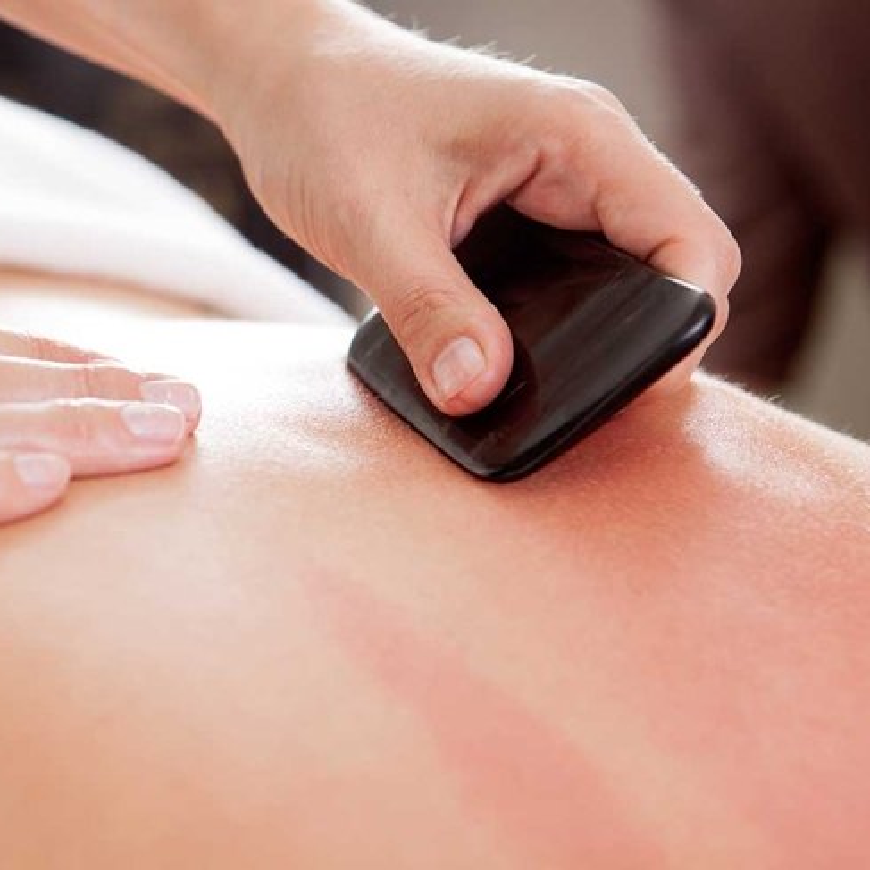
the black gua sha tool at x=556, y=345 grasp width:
6 cm.
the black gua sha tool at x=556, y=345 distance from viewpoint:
42 cm.
